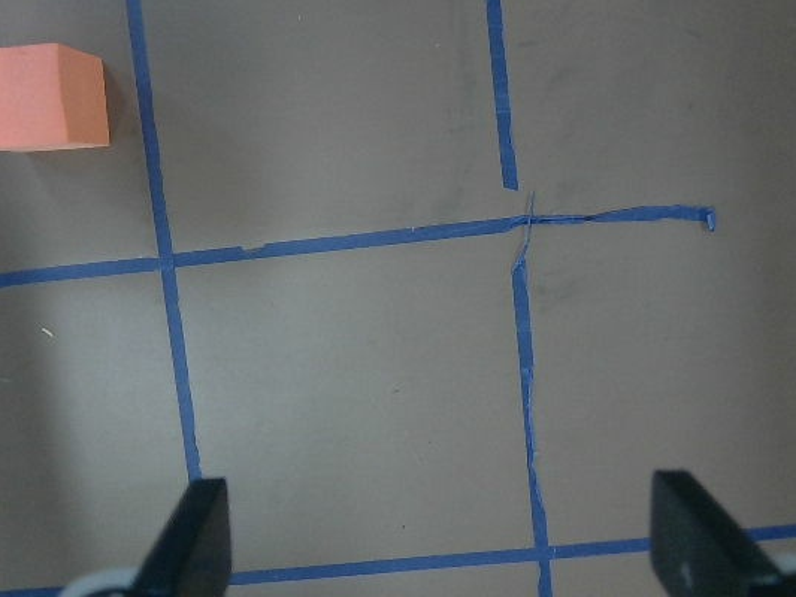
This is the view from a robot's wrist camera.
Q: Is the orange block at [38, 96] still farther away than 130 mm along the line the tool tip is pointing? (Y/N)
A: Y
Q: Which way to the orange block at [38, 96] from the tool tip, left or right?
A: left
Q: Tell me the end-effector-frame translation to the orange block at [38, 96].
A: left 224 mm, up 118 mm, forward 271 mm
